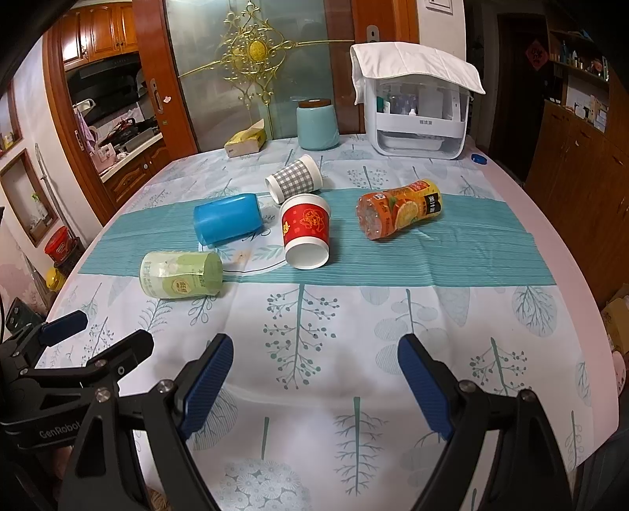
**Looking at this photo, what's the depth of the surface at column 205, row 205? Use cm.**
About 33.4 cm.

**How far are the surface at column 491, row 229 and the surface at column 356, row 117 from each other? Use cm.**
About 58.1 cm.

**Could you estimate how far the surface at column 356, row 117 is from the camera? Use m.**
About 0.674 m.

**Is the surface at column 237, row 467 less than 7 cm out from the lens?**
No.

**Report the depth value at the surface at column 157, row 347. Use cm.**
About 24.5 cm.

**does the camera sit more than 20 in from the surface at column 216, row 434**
No.

